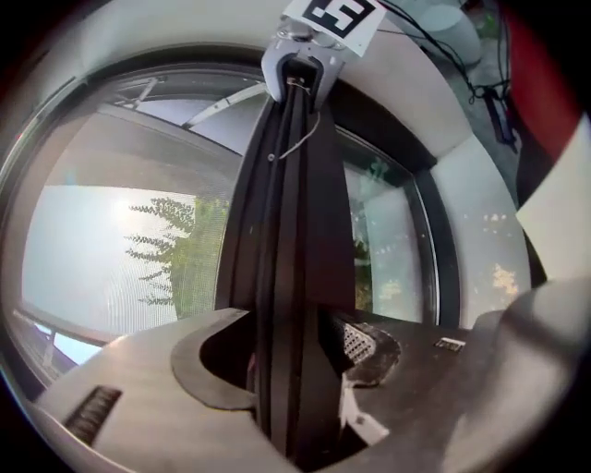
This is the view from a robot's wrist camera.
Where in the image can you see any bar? (291, 185)
